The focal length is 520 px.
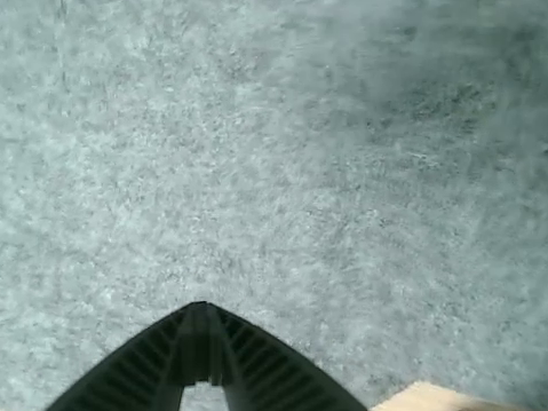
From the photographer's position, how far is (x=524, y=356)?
9.22 inches

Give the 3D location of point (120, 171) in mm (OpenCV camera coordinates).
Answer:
(-71, -16, 234)

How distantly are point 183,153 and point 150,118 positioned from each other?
0.021m

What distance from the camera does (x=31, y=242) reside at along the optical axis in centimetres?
24.4

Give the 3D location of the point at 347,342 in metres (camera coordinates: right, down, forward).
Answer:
(0.034, 0.064, 0.241)

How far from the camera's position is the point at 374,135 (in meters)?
0.223

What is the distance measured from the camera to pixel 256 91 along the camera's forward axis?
22.3 cm

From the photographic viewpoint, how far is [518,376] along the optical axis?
0.236 metres

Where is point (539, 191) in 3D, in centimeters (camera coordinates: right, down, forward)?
(10.9, -0.5, 22.3)

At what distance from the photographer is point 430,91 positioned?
219 millimetres

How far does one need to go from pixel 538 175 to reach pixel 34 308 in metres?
0.239

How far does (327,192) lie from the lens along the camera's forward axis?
0.229m

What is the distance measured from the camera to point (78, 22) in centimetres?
22.3

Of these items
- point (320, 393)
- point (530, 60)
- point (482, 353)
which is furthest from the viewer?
point (482, 353)

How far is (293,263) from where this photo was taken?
0.236 meters

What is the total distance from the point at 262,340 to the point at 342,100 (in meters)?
0.135

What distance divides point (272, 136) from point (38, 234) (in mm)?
123

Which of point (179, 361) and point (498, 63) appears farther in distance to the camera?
point (498, 63)

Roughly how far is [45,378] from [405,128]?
21.5 cm

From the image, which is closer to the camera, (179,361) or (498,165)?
(179,361)

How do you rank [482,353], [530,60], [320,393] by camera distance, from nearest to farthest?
[320,393]
[530,60]
[482,353]

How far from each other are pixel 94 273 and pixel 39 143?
6.6cm
